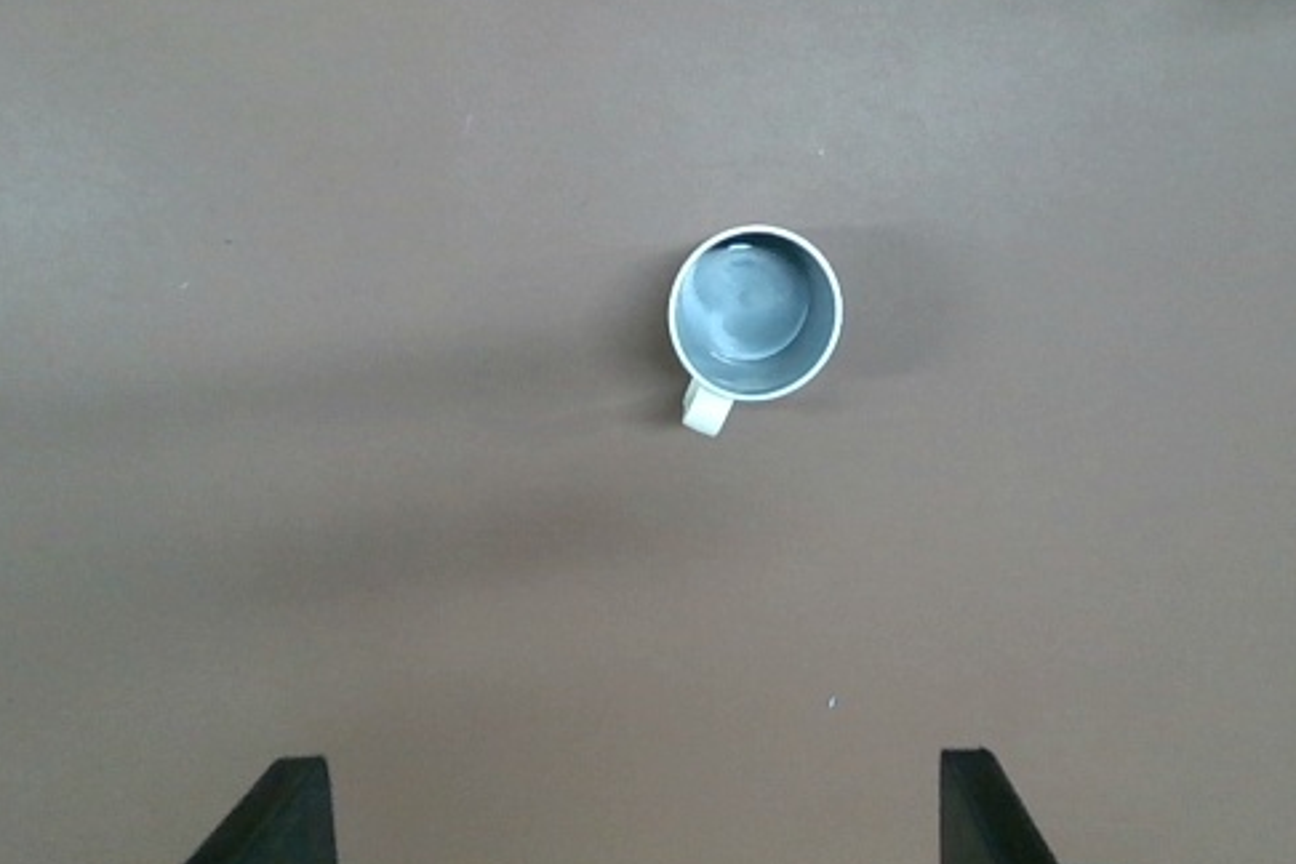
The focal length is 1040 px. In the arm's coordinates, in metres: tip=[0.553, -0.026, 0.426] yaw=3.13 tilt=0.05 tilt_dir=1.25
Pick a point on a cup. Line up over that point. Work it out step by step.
Cup: at (758, 297)
Going straight down, the gripper lands at: (691, 382)
Offset right in the picture ≈ 0.038 m
Offset up in the picture ≈ 0.043 m
Picture right, in the arm's axes = (cos(yaw), sin(yaw)) = (cos(3.13), sin(3.13)) = (-1.000, 0.012)
Picture up, in the arm's axes = (-sin(yaw), cos(yaw)) = (-0.012, -1.000)
Move = offset right × picture right + offset up × picture up = 0.038 × (-1.000, 0.012) + 0.043 × (-0.012, -1.000) = (-0.039, -0.043) m
Goal = tip + move = (0.553, -0.026) + (-0.039, -0.043) = (0.514, -0.069) m
Distance to move = √((-0.039)² + (-0.043)²) = 0.058 m
Lined up before moving (within 0.02 m)? 0.058 ≥ 0.02, so no
